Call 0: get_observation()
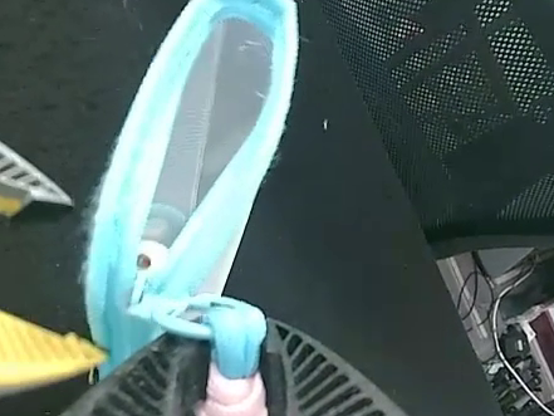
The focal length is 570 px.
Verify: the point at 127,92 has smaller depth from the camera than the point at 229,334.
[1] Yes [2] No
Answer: 2
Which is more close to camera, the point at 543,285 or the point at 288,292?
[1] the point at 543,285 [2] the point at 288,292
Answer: 2
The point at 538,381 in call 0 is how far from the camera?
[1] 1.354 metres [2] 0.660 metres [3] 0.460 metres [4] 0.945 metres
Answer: 1
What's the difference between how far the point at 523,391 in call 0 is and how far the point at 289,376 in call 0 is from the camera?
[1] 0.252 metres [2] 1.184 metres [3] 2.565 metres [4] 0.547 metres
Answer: 2
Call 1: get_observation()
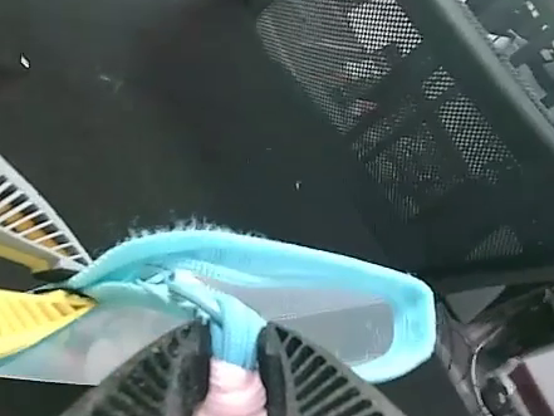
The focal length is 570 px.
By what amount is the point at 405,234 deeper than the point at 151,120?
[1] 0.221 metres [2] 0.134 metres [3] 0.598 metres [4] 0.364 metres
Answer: 2
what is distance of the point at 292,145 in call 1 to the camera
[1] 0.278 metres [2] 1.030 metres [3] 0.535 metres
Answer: 3
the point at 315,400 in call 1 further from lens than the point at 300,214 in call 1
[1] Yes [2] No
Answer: 2
